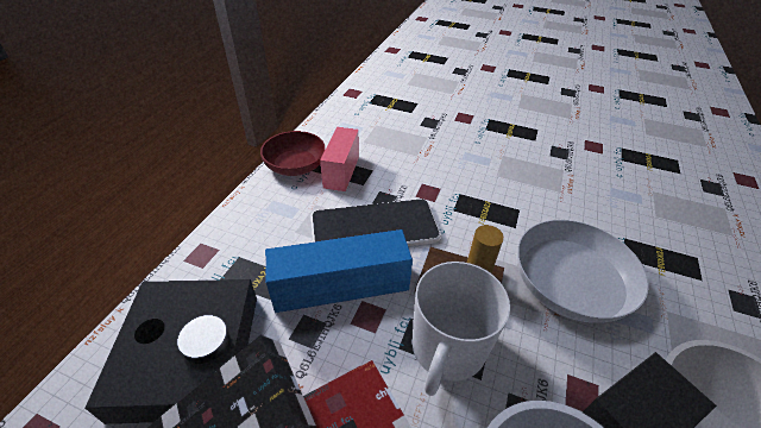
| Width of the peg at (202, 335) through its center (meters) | 0.04 |
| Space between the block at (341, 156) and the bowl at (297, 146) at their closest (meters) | 0.01 |
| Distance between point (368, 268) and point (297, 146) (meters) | 0.27 |
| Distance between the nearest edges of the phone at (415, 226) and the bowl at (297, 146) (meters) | 0.07 |
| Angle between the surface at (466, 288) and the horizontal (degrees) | 88 |
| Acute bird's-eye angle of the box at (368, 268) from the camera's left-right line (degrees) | 12 |
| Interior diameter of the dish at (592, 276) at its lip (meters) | 0.12 |
